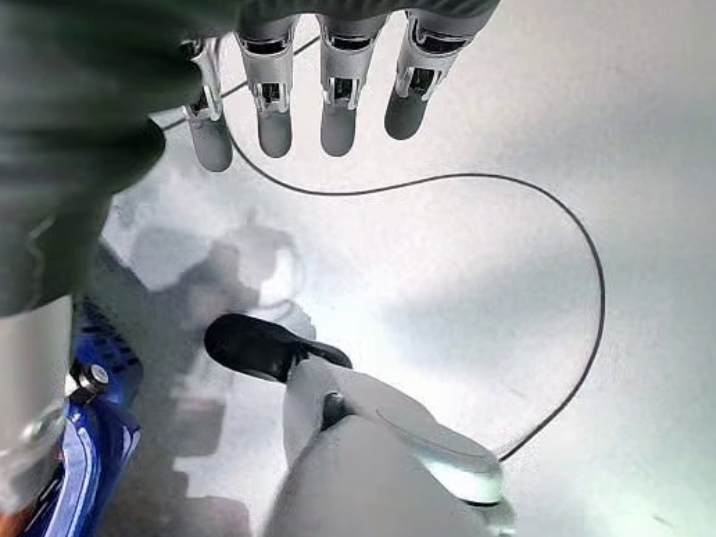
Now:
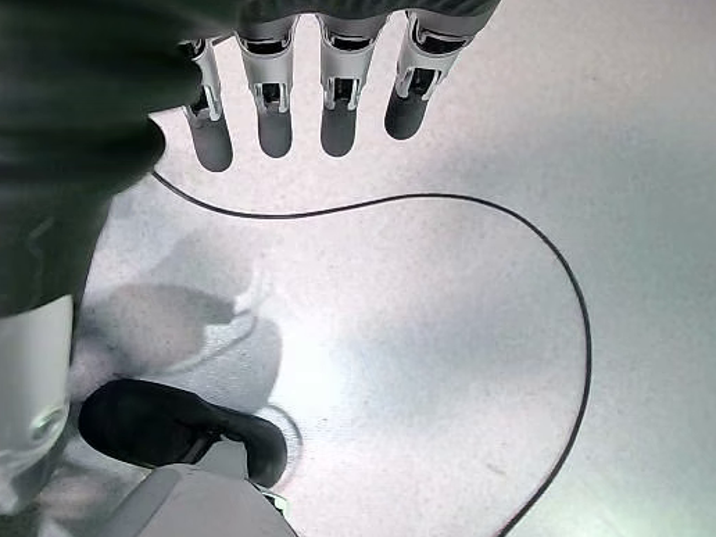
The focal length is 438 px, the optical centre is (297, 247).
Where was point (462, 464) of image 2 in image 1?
[490, 390]
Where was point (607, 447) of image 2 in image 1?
[616, 382]
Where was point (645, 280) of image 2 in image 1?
[657, 244]
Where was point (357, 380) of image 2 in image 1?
[405, 323]
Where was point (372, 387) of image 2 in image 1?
[417, 328]
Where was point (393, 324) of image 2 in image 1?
[435, 279]
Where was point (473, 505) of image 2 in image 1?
[499, 422]
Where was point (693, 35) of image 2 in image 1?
[714, 24]
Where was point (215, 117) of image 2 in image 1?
on the gripper
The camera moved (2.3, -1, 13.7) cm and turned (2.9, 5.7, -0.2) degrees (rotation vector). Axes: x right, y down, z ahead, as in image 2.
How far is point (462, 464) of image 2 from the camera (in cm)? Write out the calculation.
Same point in image 1: (490, 390)
Lens distortion: small
Corrected for the turn = (490, 390) rotated by (-2.9, -5.7, 0.2) degrees = (442, 410)
Disparity in y = 410 − 464 = -54 px
Pixels from centre = 410 − 247 = 163 px
Depth = (focal length × move down − pixels from centre × move ahead) ÷ disparity = (438 × (-1) − 163 × 13.7) ÷ (-54) = (-438 − 2233.1) ÷ (-54) = -2671.1 ÷ (-54) = 49.5 cm
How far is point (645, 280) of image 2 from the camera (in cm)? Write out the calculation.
Same point in image 1: (657, 244)
Lens distortion: small
Corrected for the turn = (657, 244) rotated by (-2.9, -5.7, 0.2) degrees = (590, 267)
Disparity in x = 590 − 645 = -55 px
Pixels from centre = 590 − 297 = 293 px
Depth = (focal length × move right − pixels from centre × move ahead) ÷ disparity = (438 × 2.3 − 293 × 13.7) ÷ (-55) = (1007.4 − 4014.1) ÷ (-55) = -3006.7 ÷ (-55) = 54.7 cm
